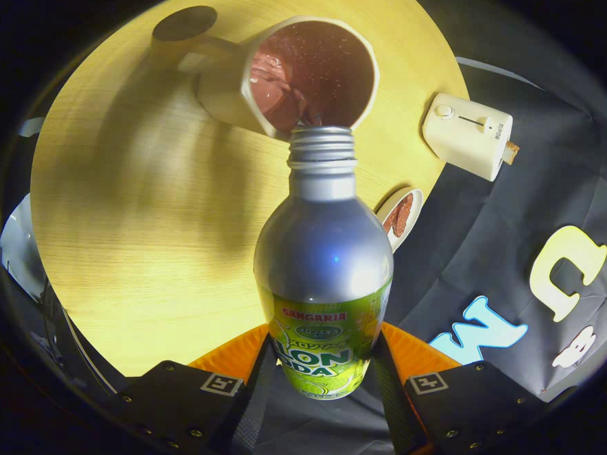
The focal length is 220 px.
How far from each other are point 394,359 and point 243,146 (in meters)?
0.23

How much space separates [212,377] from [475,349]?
0.84 m

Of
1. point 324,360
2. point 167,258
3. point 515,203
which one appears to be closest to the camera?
point 324,360

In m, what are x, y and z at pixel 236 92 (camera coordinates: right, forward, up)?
(-0.035, 0.090, 0.078)

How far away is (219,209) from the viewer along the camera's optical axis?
0.737 feet

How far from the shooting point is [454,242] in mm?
590

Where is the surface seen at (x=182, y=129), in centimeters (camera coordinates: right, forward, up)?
(-11.1, 16.2, 10.1)

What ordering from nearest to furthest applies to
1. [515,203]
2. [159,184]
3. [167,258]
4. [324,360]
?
[324,360], [159,184], [167,258], [515,203]

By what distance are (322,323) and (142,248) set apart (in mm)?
206

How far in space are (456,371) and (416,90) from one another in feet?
1.47

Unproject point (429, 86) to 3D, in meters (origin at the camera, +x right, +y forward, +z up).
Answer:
(0.236, 0.303, 0.326)

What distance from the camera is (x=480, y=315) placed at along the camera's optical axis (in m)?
0.50

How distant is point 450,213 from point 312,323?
702mm

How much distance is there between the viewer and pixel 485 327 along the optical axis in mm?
477

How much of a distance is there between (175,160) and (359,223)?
0.18 meters

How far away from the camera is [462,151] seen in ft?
1.02

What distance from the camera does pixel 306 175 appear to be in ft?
0.27

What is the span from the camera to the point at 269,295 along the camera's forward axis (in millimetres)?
90

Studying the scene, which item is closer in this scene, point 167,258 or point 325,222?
point 325,222

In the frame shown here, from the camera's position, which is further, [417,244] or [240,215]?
[417,244]

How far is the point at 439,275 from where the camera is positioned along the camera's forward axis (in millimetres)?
611

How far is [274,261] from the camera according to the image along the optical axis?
8.5cm

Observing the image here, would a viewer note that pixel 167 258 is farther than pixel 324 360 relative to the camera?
Yes
